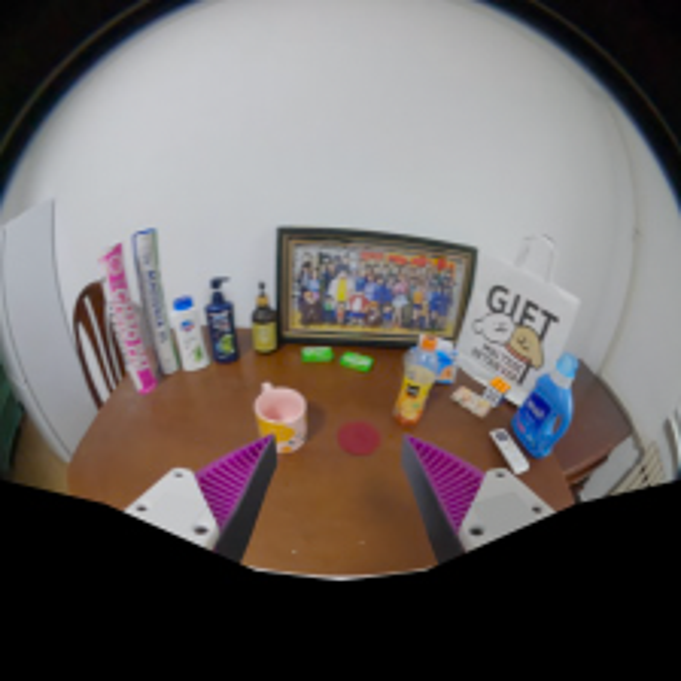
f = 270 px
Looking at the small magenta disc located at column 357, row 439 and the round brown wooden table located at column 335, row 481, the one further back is the small magenta disc.
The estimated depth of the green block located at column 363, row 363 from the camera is 73.8 cm.
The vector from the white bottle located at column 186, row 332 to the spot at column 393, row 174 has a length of 74.2 cm.
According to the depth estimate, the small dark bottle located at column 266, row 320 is 71.1 cm from the camera.
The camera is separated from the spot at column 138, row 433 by 44.3 cm.
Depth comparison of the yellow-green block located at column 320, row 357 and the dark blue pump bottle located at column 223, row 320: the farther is the yellow-green block.
